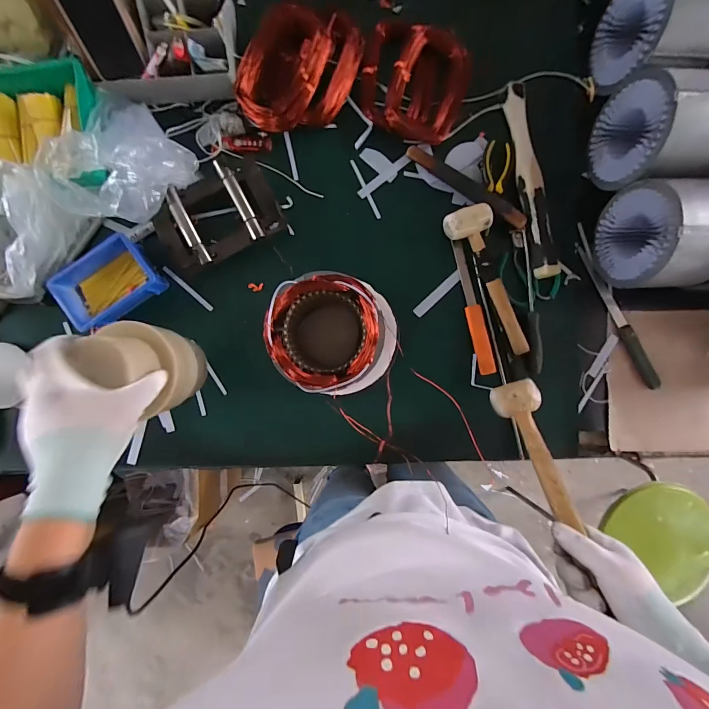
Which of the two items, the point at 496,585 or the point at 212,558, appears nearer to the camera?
the point at 496,585

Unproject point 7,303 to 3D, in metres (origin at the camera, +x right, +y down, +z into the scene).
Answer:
(-0.591, -0.086, 0.589)

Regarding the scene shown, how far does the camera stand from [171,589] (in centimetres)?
118.4

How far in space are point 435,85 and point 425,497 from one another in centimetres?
66.4

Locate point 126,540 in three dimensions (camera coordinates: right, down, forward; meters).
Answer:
(-0.208, 0.169, 0.314)

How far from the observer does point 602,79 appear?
1.979ft

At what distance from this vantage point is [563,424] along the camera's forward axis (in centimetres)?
61.2

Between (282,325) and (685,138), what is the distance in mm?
705

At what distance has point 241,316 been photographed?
59.9cm

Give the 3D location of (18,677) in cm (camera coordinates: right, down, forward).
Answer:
(-23.7, 22.8, 24.4)

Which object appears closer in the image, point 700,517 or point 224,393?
point 224,393

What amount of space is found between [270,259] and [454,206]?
1.083 feet

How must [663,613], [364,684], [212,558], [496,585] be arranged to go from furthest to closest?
[212,558] > [663,613] > [496,585] > [364,684]

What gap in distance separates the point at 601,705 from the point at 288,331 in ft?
1.365

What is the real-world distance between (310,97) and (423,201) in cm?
24.6

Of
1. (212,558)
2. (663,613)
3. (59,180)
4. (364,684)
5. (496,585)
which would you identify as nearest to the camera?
(364,684)

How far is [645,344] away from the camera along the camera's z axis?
0.605 metres

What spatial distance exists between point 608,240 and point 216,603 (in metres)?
1.716

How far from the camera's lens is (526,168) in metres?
0.576

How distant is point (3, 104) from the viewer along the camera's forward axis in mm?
545

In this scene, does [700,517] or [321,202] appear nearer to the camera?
[321,202]

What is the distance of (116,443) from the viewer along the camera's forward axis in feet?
1.057

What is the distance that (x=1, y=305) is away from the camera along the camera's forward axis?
58.8cm
